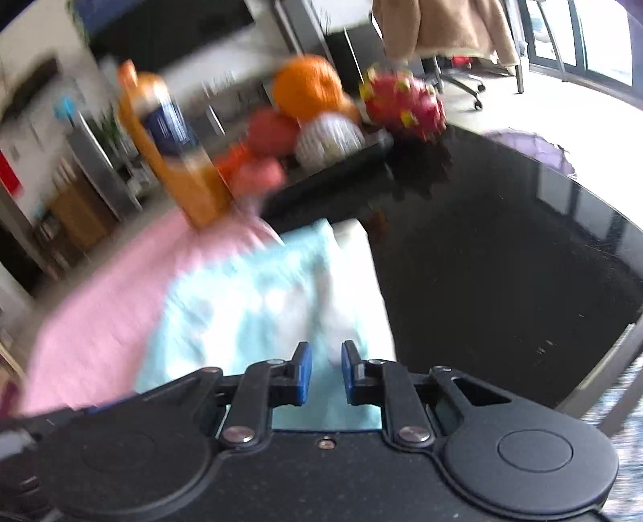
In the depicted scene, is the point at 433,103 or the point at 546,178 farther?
the point at 433,103

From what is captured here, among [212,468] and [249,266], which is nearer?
[212,468]

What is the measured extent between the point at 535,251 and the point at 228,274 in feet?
0.923

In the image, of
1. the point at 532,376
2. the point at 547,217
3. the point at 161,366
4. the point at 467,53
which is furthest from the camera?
the point at 467,53

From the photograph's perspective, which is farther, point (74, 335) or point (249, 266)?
point (74, 335)

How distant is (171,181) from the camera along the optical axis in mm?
373

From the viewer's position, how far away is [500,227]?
0.251 m

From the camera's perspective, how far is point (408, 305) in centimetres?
23.2

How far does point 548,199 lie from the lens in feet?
0.823

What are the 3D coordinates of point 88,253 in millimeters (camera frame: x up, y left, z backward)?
(189, 1930, -1843)

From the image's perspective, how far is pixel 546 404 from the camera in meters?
0.142

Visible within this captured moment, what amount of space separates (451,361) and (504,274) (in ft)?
0.300

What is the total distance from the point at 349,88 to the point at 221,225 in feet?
6.707

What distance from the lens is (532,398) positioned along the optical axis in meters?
0.149

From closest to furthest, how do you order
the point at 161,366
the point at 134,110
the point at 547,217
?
the point at 161,366
the point at 547,217
the point at 134,110

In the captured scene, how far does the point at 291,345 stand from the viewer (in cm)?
19.0

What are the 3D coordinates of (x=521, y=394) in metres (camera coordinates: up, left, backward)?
(-0.076, -0.126, -0.154)

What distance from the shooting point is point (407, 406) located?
0.066 m

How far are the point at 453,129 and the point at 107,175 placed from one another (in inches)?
91.88

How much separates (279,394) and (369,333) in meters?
0.093

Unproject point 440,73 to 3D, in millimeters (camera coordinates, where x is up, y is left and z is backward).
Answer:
(1191, -661, -1359)

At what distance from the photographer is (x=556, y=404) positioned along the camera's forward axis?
13.8 centimetres

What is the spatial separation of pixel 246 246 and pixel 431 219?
0.726 ft
